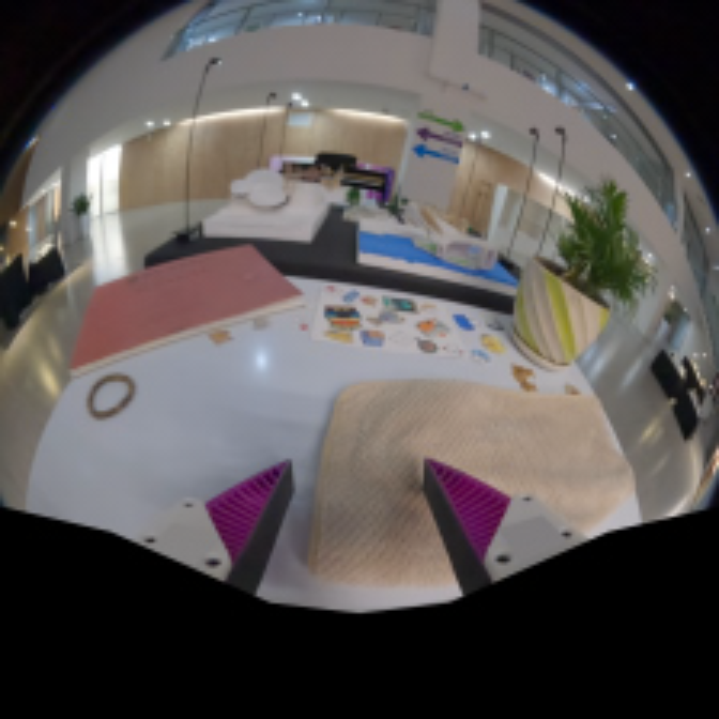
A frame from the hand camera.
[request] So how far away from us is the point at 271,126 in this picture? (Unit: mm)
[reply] Approx. 3661 mm
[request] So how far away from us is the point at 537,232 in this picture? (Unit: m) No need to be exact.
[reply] Approx. 4.78 m
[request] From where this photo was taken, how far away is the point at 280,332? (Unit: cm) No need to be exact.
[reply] Approx. 35 cm
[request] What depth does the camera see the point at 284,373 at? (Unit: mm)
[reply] Approx. 298 mm
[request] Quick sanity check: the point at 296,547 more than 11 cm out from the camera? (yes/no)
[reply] Yes
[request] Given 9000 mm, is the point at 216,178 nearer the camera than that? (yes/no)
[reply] Yes
